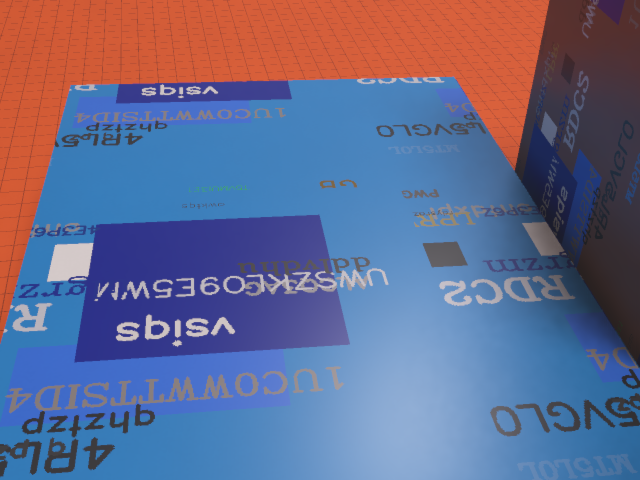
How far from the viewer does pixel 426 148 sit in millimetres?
268

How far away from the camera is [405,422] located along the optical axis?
0.559 ft

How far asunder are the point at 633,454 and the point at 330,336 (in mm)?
70

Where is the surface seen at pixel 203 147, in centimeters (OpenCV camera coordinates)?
(-3.8, -3.0, 26.3)

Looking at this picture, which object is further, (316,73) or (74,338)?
(316,73)

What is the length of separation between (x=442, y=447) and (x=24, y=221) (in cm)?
17.9

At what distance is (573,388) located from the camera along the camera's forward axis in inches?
7.10

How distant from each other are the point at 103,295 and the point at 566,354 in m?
0.113

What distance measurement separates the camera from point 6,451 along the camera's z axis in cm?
16.0

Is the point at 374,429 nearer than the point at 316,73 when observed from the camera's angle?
Yes

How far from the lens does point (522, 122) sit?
35.7 cm

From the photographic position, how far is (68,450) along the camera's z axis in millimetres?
161

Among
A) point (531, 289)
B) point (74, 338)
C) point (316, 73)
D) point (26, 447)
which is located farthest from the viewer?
point (316, 73)

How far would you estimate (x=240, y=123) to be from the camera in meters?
0.277

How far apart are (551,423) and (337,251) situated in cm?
7.4

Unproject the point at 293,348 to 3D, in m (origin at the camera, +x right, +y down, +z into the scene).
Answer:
(-0.006, 0.025, 0.188)

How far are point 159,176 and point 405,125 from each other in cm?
8.8

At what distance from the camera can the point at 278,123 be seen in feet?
0.913

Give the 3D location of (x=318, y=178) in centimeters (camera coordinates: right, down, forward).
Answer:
(0.0, -1.9, 25.0)

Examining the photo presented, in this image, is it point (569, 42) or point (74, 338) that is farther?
point (569, 42)

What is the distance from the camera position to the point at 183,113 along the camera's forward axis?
28.2cm

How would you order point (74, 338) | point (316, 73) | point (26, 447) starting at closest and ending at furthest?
1. point (26, 447)
2. point (74, 338)
3. point (316, 73)

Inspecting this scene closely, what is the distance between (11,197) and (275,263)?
129 mm
